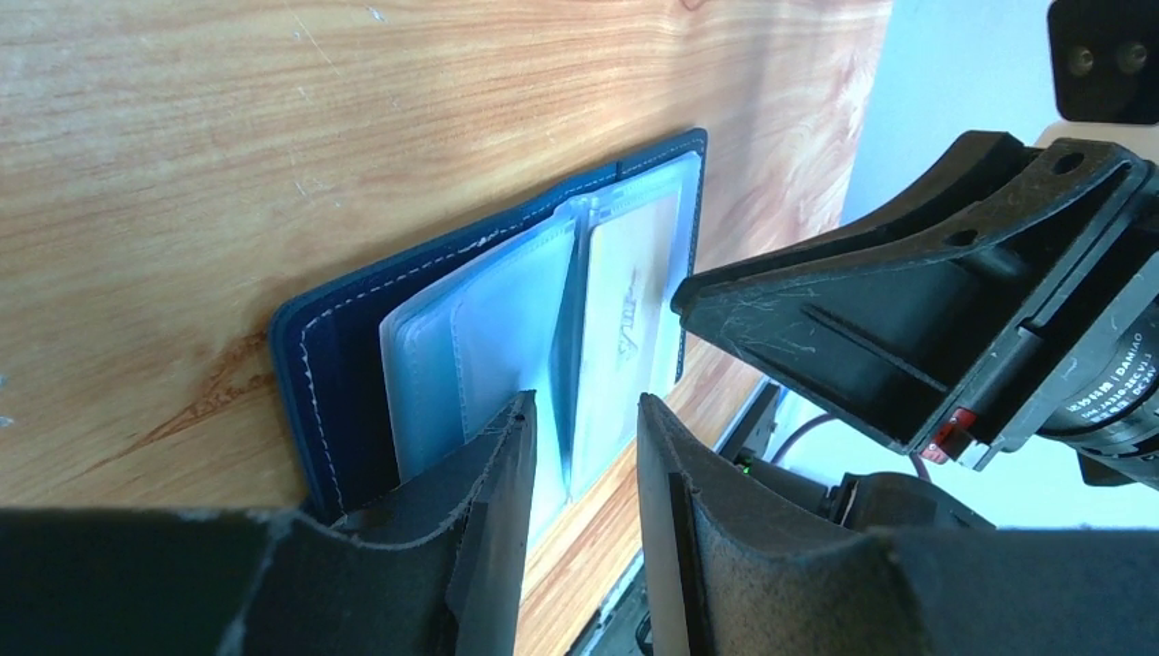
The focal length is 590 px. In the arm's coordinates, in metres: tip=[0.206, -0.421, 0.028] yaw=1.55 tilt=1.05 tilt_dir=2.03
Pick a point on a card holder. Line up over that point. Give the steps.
Card holder: pixel (324, 327)
Going straight down, the gripper lands at: (539, 385)
Offset right in the picture: about -0.056 m
Offset up in the picture: about 0.040 m
Picture right, in the arm's axes = (cos(yaw), sin(yaw)) = (cos(1.55), sin(1.55)) = (0.021, 1.000)
Picture up, in the arm's axes = (-sin(yaw), cos(yaw)) = (-1.000, 0.021)
Move = offset right * picture right + offset up * picture up = -0.056 * (0.021, 1.000) + 0.040 * (-1.000, 0.021) = (-0.041, -0.055) m
Goal = tip + move = (0.206, -0.421) + (-0.041, -0.055) = (0.165, -0.476) m
Distance to move = sqrt((-0.041)^2 + (-0.055)^2) = 0.069 m
Already lined up (within 0.02 m)? 0.069 >= 0.02, so no
